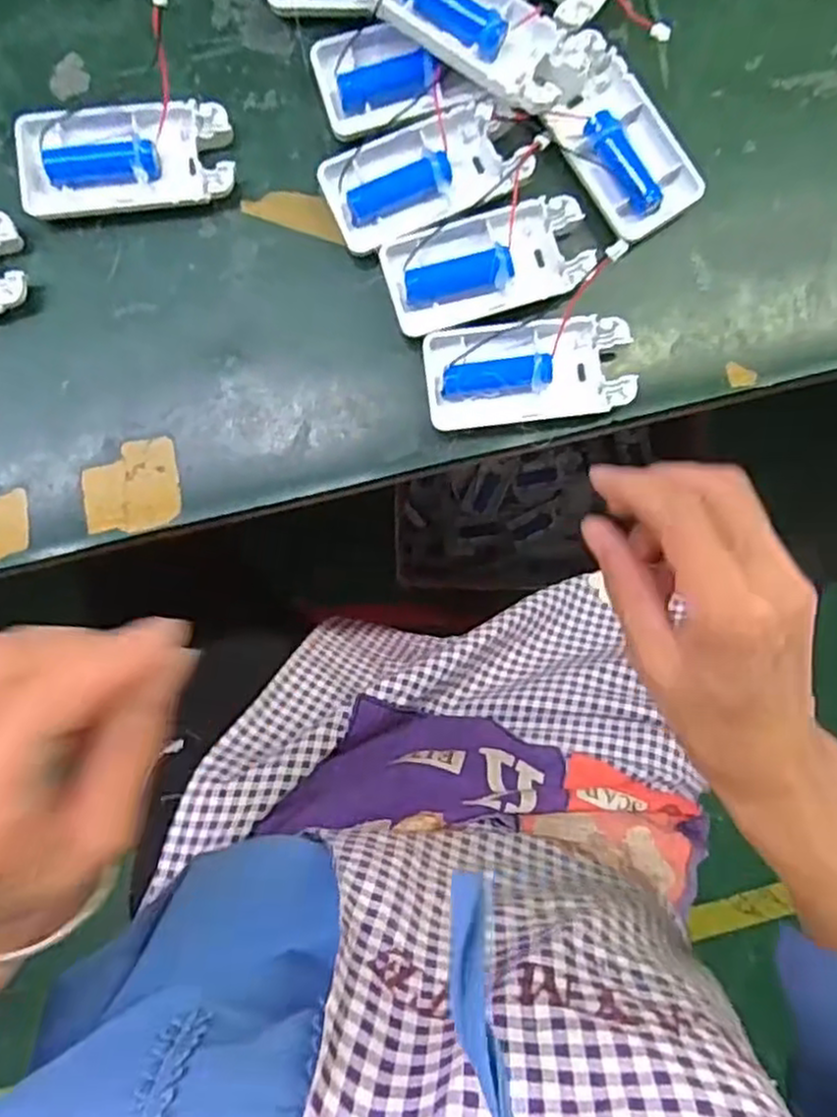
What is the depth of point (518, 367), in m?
0.33
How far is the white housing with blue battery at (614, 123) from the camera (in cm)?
33.4
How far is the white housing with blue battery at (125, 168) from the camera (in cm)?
32.7
